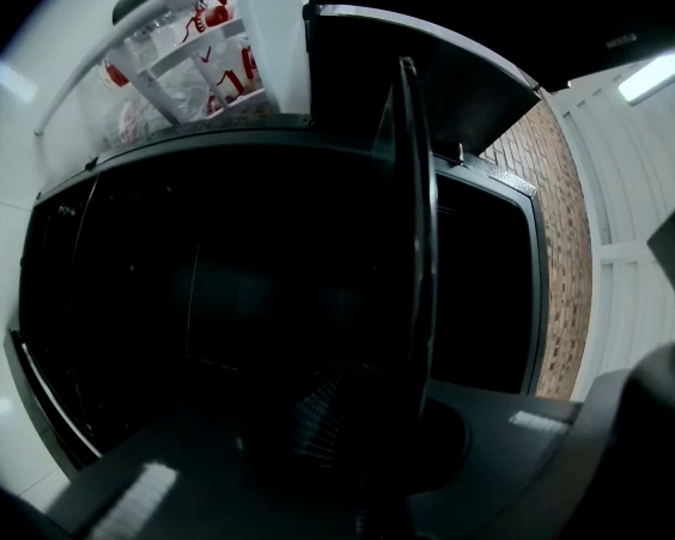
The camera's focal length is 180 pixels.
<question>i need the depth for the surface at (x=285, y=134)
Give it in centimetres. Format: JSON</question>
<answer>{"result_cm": 11.1}</answer>
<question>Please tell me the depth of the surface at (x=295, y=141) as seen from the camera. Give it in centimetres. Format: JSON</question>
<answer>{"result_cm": 11.0}</answer>
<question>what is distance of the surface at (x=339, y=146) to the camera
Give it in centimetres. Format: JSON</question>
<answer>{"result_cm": 11.1}</answer>
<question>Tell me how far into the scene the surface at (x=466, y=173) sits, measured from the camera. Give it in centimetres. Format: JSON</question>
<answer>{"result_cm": 11.4}</answer>
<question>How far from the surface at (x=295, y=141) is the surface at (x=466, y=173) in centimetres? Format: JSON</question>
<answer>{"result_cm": 13.2}</answer>
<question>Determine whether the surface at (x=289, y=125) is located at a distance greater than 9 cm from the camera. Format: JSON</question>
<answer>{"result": true}</answer>
